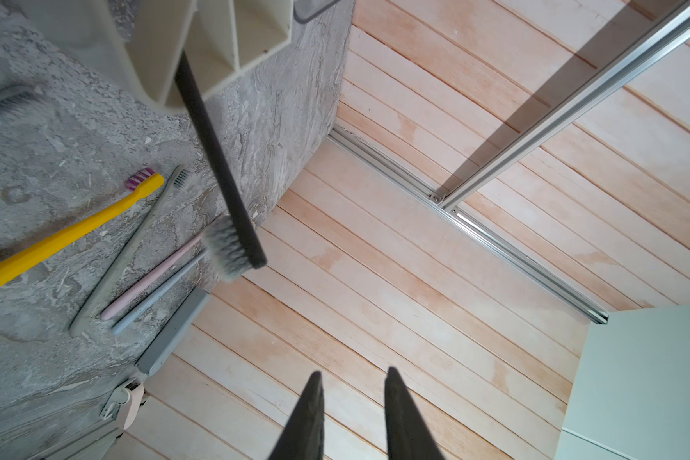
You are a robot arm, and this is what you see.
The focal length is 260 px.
The cream-white toothbrush holder located at (x=157, y=44) sideways from the fingers: how far in centimetres? Answer: left 5.5 cm
How much up-down offset separates the cream-white toothbrush holder located at (x=157, y=44) from the TCP's approach line in the tool frame in centimetres? Answer: up 9.8 cm
Compute the distance along the gripper's forward axis from the finger tips to the cream-white toothbrush holder located at (x=157, y=44). Answer in centimetres. Answer: roughly 2.4 cm
